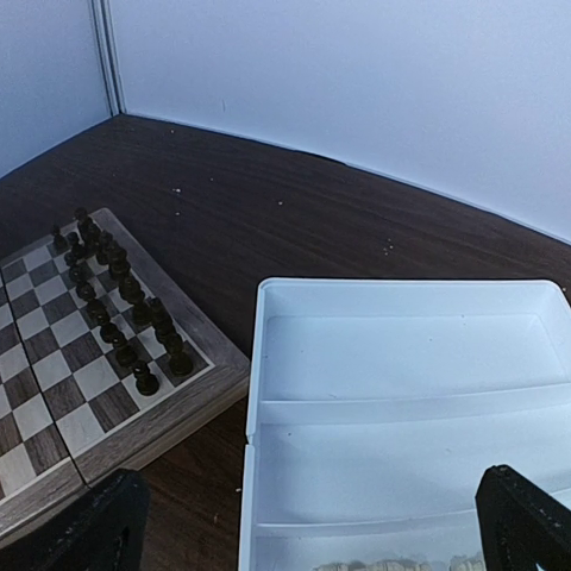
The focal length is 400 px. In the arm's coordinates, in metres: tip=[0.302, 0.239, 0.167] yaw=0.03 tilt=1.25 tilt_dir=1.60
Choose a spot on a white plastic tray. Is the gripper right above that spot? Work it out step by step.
White plastic tray: at (394, 389)
Spot straight below the gripper: below the picture
Gap right in the picture ≈ 0.064 m
Gap up in the picture ≈ 0.131 m
Picture right, in the arm's axes = (cos(yaw), sin(yaw)) = (cos(0.03), sin(0.03)) = (1.000, 0.030)
Picture up, in the arm's axes = (-sin(yaw), cos(yaw)) = (-0.030, 1.000)
Move = gap right × picture right + gap up × picture up = 0.064 × (1.000, 0.030) + 0.131 × (-0.030, 1.000) = (0.060, 0.133) m
Goal = tip + move = (0.302, 0.239) + (0.060, 0.133) = (0.362, 0.372) m
Distance to move = √(0.060² + 0.133²) = 0.146 m
Lined up (within 0.02 m)? 0.146 ≥ 0.02, so no
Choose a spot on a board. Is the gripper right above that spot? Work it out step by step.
Board: at (64, 419)
Spot straight below the gripper: below the picture
Gap right in the picture ≈ -0.170 m
Gap up in the picture ≈ 0.079 m
Picture right, in the arm's axes = (cos(yaw), sin(yaw)) = (cos(0.03), sin(0.03)) = (1.000, 0.030)
Picture up, in the arm's axes = (-sin(yaw), cos(yaw)) = (-0.030, 1.000)
Move = gap right × picture right + gap up × picture up = -0.170 × (1.000, 0.030) + 0.079 × (-0.030, 1.000) = (-0.172, 0.074) m
Goal = tip + move = (0.302, 0.239) + (-0.172, 0.074) = (0.130, 0.313) m
Distance to move = √((-0.172)² + 0.074²) = 0.187 m
Lined up (within 0.02 m)? 0.187 ≥ 0.02, so no
